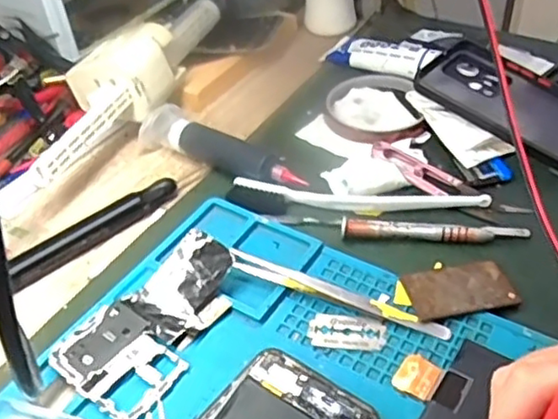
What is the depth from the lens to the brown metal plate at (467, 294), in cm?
36.6
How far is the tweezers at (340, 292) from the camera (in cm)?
35.9
